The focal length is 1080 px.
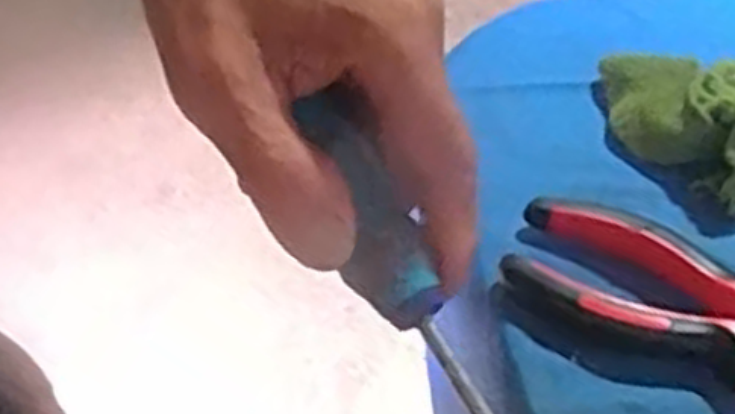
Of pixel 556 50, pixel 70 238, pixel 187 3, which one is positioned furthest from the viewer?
pixel 70 238

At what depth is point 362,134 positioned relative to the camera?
336 millimetres

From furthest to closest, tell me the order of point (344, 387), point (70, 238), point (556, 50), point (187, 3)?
1. point (70, 238)
2. point (344, 387)
3. point (556, 50)
4. point (187, 3)

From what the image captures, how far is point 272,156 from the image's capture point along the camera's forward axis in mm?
307

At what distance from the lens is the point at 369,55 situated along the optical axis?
305 millimetres

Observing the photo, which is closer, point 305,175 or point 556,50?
point 305,175

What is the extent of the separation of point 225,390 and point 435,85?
0.887m

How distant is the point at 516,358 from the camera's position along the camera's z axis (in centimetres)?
40.2

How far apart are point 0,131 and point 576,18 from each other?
3.403 ft

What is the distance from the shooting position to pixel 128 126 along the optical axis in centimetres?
143.4

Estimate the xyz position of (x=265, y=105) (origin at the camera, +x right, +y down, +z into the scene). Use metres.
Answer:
(-0.029, -0.029, 0.305)

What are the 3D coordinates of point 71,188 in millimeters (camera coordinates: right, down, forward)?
(-371, -23, 1344)

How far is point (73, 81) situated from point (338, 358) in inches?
23.57

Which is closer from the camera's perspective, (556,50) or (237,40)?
(237,40)

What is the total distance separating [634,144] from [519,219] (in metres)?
0.068

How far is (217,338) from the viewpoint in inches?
46.96

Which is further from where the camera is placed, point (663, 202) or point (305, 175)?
point (663, 202)

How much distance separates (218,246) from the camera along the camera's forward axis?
129.5cm

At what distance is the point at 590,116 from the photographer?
496mm

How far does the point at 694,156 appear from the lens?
460 mm

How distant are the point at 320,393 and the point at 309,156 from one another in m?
0.866

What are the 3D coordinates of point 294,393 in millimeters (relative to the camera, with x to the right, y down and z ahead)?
(-78, 199, 1147)

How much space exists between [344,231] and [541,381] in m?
0.121
